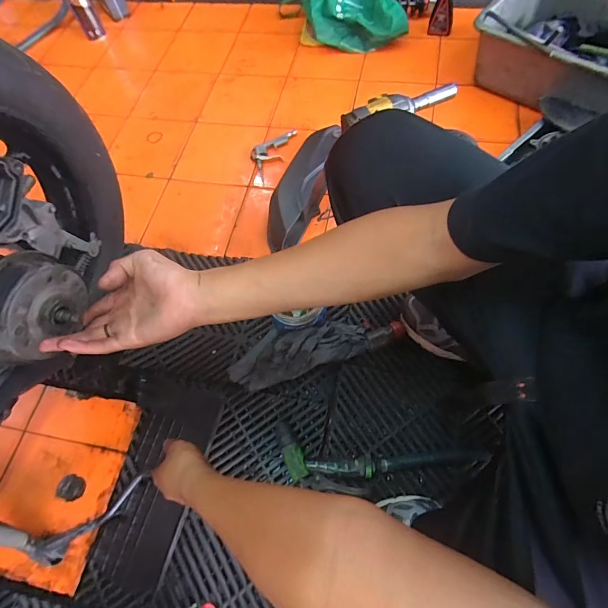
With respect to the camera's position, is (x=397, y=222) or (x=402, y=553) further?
(x=397, y=222)

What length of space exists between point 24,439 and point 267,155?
2.431 ft

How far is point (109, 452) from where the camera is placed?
624 mm

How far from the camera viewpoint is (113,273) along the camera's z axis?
380mm

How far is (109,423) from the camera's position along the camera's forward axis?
0.640m

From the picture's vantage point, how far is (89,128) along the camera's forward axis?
1.880 ft

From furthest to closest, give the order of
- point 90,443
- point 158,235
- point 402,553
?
1. point 158,235
2. point 90,443
3. point 402,553

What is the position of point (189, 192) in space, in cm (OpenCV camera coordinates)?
(-26.2, -25.6, 86.6)

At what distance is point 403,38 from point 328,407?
98.1 cm

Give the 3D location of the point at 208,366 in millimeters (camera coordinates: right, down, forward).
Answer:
(-176, 118, 695)

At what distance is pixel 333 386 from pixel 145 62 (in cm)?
108.2

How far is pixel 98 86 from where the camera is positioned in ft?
3.440

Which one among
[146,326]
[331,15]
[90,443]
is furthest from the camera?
[331,15]

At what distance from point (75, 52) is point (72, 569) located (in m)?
1.202

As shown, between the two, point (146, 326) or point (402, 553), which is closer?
point (402, 553)

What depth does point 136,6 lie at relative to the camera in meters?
1.140

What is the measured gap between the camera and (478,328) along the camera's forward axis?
1.231 ft

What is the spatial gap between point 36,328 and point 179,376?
0.294 meters

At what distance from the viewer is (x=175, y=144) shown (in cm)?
92.0

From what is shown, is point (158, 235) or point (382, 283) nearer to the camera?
point (382, 283)

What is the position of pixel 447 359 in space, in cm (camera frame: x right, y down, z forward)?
(25.0, 9.7, 62.8)

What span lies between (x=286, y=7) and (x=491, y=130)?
2.250 ft

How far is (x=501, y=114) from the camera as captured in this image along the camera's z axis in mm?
894
